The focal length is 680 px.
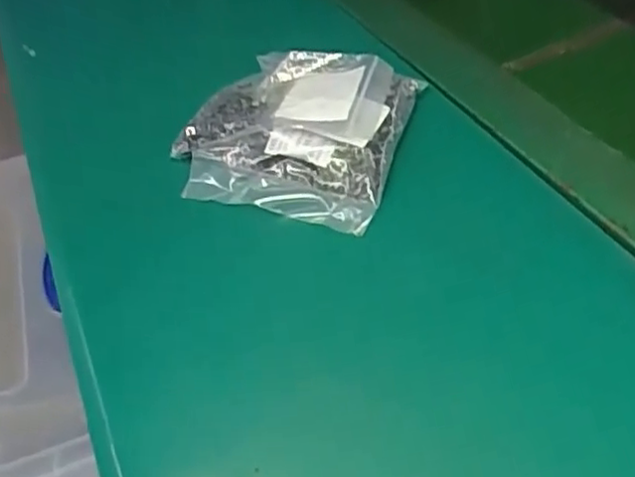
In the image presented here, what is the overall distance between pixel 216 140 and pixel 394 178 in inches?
4.85

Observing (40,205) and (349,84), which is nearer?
(349,84)

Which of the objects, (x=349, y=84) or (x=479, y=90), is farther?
(x=479, y=90)

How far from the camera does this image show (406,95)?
500 millimetres

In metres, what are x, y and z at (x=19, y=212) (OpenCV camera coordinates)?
(-0.444, -0.039, 1.012)

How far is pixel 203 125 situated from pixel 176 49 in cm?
36.3

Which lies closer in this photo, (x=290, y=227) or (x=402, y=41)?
(x=290, y=227)

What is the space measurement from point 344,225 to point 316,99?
0.295ft

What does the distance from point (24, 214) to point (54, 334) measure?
0.20 meters

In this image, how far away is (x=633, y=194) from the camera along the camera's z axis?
1.397ft

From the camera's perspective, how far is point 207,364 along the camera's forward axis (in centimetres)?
55.6

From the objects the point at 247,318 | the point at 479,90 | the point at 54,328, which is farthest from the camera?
the point at 54,328

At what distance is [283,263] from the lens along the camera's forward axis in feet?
1.53

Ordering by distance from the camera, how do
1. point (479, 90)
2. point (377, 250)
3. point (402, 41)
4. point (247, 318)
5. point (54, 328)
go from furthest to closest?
point (54, 328)
point (402, 41)
point (479, 90)
point (247, 318)
point (377, 250)

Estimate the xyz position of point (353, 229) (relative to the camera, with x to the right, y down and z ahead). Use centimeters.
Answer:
(2.2, -0.6, 41.6)

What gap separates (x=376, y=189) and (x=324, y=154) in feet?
0.14

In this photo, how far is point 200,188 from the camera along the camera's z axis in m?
0.45

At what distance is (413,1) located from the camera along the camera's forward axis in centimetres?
61.9

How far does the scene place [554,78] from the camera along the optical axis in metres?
0.57

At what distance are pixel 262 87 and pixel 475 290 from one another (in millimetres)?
207

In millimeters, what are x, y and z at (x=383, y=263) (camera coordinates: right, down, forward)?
(42, 16, 439)

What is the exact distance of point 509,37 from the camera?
0.81 metres

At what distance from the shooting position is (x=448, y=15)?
2.486ft
